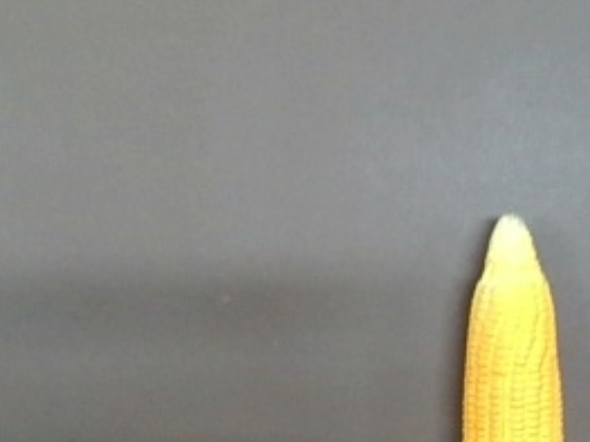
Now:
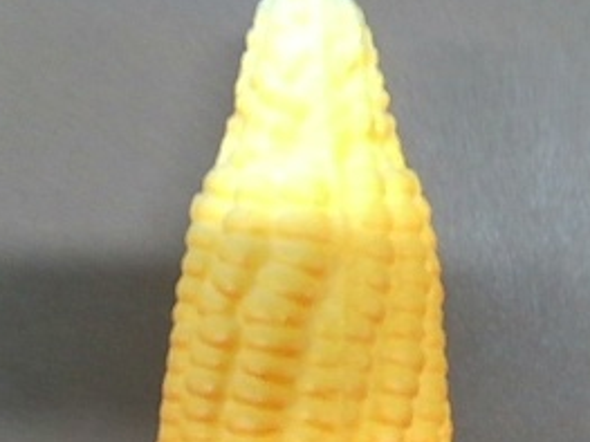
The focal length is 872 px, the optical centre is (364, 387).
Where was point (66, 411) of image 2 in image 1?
[444, 342]
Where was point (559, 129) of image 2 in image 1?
out of view
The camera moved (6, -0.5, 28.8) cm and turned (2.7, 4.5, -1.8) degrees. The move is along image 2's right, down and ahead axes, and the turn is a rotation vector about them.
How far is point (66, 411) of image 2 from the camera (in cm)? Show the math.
In image 1: (444, 342)
Lens distortion: small
Without the rotation = (444, 342) rotated by (-2.7, -4.5, 1.8) degrees = (376, 385)
Parallax in x = 376 - 66 = 310 px
Pixels from centre = 376 - 364 = 12 px
Depth = (focal length * move right - pixels from centre * move ahead) / parallax = (872 * 6 - 12 * 28.8) / 310 = (5232 - 345.6) / 310 = 4886.4 / 310 = 15.8 cm
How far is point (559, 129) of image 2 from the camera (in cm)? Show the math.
In image 1: out of view, so can't triangulate
Estimated depth ~ 15.3 cm
